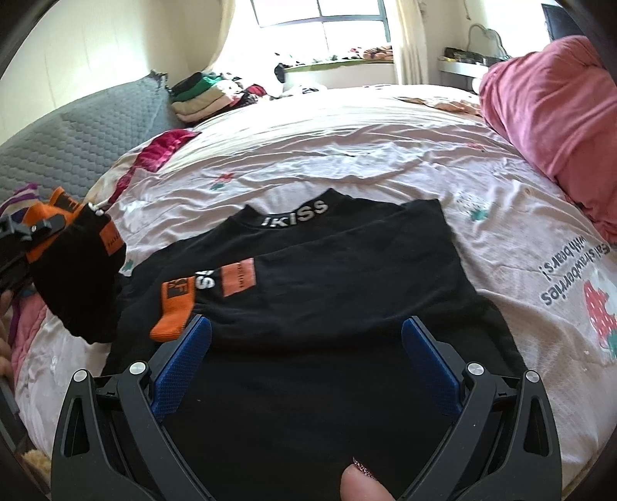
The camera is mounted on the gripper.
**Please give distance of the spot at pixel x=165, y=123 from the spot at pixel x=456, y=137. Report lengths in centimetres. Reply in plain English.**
In the real scene, the spot at pixel x=165, y=123 and the spot at pixel x=456, y=137 are separated by 174.8 centimetres, point to point.

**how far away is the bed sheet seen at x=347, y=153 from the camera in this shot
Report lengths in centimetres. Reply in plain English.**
The range from the camera to the bed sheet seen at x=347, y=153 is 46.1 centimetres.

